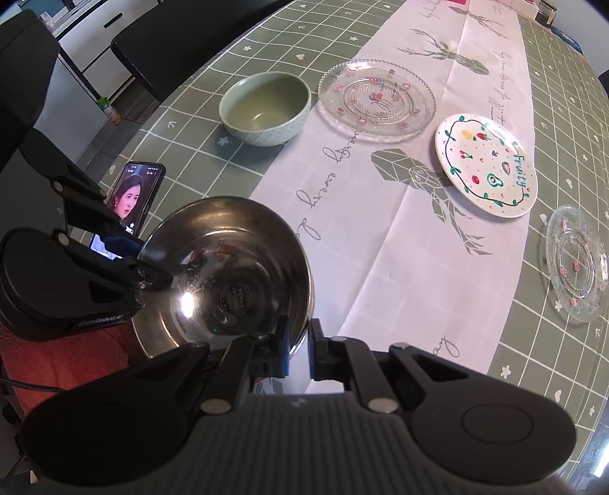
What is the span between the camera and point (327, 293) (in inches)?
10.22

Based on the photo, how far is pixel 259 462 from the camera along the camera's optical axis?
0.040 meters

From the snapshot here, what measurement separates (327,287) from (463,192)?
175 millimetres

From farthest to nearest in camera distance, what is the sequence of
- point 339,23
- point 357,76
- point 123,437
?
point 339,23
point 357,76
point 123,437

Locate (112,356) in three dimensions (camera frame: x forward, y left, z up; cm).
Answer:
(20.8, 17.1, -9.1)

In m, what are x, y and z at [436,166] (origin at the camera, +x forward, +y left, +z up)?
(0.285, -0.156, 0.102)

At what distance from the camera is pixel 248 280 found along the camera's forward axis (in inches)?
6.30

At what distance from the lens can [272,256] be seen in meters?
0.155

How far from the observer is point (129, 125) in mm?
1373

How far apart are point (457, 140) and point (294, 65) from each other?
252mm

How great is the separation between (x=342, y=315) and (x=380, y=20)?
52.9 cm

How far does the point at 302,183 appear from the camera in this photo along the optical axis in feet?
0.962

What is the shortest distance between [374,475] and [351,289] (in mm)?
224

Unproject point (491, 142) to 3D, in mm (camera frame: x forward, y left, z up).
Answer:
(284, -247, 147)

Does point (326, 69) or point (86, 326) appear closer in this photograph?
point (86, 326)

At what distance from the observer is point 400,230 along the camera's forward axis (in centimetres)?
26.8

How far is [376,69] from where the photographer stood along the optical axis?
336 mm

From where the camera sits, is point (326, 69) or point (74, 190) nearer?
point (74, 190)

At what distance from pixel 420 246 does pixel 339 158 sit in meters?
0.128

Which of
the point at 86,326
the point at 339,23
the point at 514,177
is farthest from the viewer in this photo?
the point at 339,23

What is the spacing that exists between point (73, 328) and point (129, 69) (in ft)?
1.335

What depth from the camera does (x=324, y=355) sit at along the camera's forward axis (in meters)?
0.100

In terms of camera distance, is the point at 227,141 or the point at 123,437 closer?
the point at 123,437
